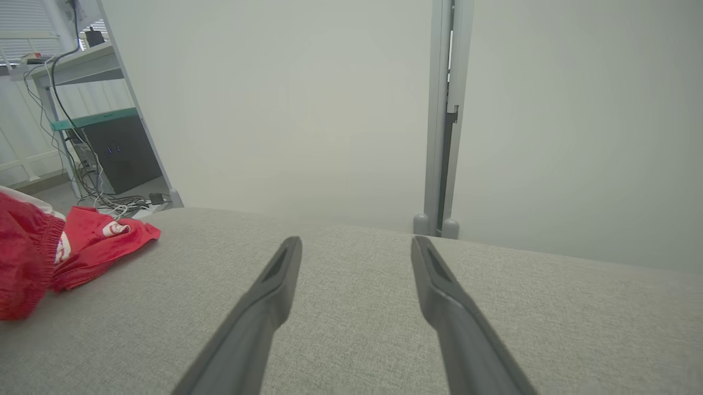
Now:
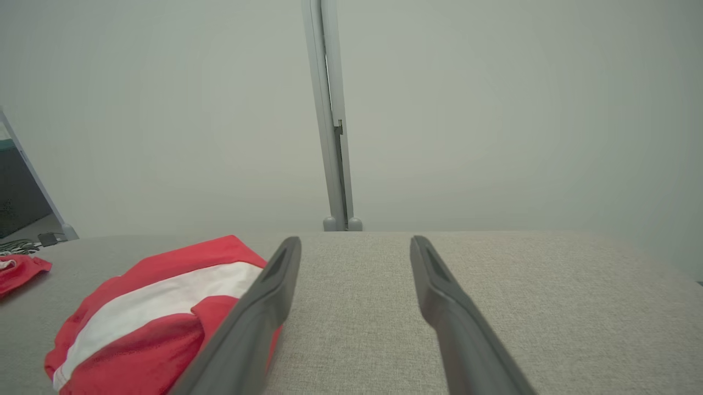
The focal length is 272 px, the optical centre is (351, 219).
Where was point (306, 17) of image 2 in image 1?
out of view
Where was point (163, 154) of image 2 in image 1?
[263, 133]
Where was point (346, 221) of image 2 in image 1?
[441, 221]
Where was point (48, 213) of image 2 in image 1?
[159, 175]
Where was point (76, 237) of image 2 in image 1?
[181, 204]
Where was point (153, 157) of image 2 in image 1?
[253, 134]
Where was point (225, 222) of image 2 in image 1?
[311, 206]
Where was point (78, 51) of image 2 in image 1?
[197, 25]
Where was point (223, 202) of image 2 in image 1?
[312, 185]
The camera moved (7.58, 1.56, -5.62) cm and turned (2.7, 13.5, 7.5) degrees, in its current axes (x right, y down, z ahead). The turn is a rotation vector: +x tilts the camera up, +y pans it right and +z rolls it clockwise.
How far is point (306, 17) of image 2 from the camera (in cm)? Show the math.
In image 1: out of view, so can't triangulate
Depth ~ 57.1 cm
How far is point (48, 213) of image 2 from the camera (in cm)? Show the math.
In image 1: (159, 175)
Lens distortion: too large to triangulate
Depth ~ 178.3 cm
